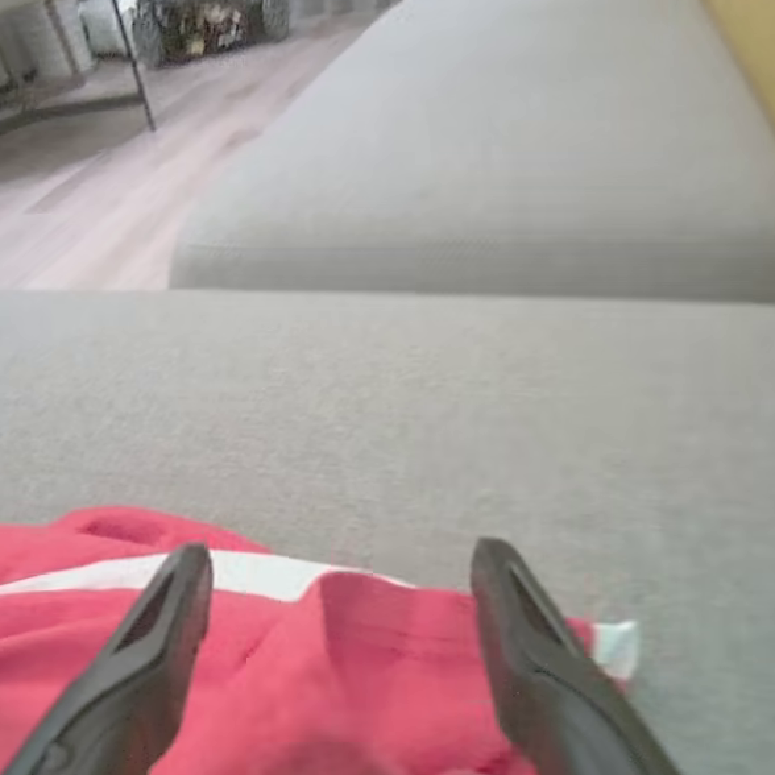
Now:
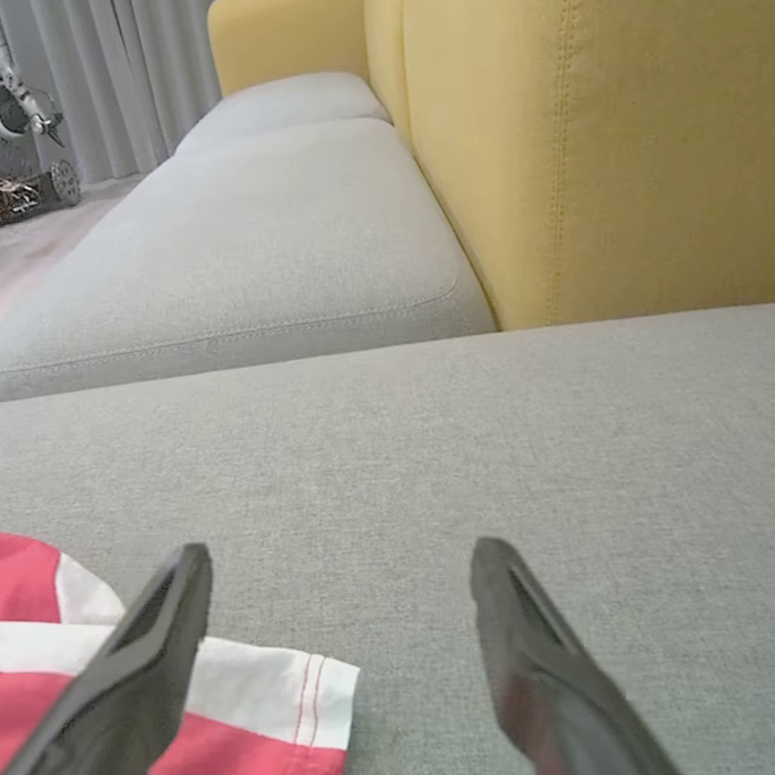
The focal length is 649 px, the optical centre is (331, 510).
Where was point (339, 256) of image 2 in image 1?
[633, 159]
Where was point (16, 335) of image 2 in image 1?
[231, 205]
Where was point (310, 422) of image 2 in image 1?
[632, 421]
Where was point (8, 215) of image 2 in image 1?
[212, 47]
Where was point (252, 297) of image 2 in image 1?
[516, 199]
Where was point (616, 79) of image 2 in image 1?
out of view
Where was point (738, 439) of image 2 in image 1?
out of view
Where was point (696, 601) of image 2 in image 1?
out of view
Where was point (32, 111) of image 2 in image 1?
out of view
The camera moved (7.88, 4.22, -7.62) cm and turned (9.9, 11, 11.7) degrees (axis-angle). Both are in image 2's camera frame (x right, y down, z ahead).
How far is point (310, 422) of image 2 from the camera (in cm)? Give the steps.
Match in image 1: (632, 421)
Lens distortion: small
Corrected for the turn = (632, 421) rotated by (-9.9, -11, -11.7) degrees = (478, 493)
Shift in x = 478 - 310 = 168 px
Pixels from centre = 478 - 331 = 147 px
Depth = (focal length * move right - pixels from centre * move ahead) / shift = (649 * 7.88 - 147 * (-7.62)) / 168 = (5114.12 - (-1120.14)) / 168 = 6234.26 / 168 = 37.1 cm
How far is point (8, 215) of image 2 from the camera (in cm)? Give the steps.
Match in image 1: (212, 47)
Lens distortion: small
Corrected for the turn = (212, 47) rotated by (-9.9, -11, -11.7) degrees = (17, 219)
Shift in x = 17 - 8 = 9 px, too small to triangulate
Depth by eye ~ 301.1 cm
